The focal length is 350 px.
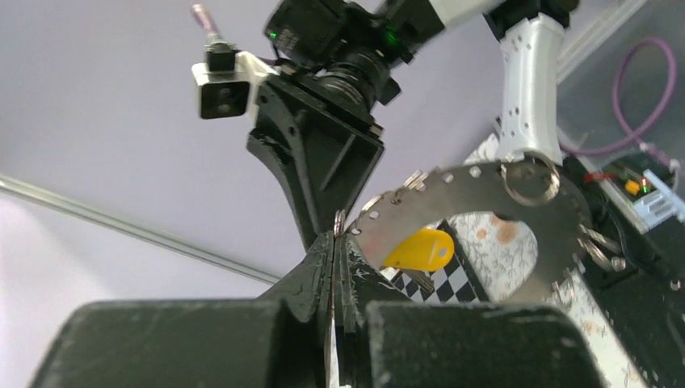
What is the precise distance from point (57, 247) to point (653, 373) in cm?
111.0

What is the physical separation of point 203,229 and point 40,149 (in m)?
0.41

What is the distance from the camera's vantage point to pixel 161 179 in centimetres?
84.3

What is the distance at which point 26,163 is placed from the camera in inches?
32.48

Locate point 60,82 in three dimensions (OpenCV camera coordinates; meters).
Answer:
(-0.568, -0.232, 0.689)

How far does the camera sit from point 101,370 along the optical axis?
29mm

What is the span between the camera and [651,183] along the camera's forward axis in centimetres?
40.9

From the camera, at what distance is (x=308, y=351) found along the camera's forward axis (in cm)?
4.9

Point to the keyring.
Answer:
[553,190]

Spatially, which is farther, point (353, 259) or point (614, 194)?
point (614, 194)

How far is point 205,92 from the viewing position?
0.881 ft

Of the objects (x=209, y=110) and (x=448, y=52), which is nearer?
(x=209, y=110)

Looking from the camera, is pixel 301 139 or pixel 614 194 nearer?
pixel 301 139

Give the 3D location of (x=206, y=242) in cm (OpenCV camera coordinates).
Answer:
(-39.3, 12.9, 98.7)

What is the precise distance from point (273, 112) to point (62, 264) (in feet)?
2.82

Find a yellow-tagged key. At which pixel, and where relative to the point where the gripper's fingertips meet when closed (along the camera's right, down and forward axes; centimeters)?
[421, 250], offset (3.7, 0.5, 0.9)

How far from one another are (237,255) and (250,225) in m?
0.14

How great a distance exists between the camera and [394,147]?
77.1 centimetres

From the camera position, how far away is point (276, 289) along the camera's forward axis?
0.09m
